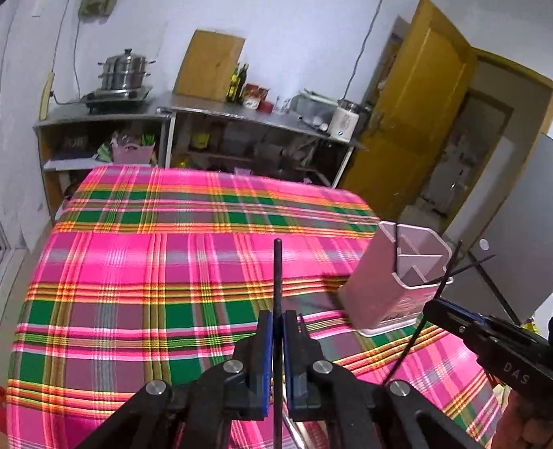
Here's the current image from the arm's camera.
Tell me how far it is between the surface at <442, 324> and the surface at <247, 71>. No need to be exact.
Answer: 164 cm or so.
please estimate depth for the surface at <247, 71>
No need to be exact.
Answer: The camera is 136 cm from the surface at <247, 71>.
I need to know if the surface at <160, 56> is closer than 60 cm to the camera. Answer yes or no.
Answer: No
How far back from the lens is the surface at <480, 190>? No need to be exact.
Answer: Close to 222 cm.
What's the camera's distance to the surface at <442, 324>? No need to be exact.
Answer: Around 15 cm.
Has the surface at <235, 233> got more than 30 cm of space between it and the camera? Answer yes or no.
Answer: Yes
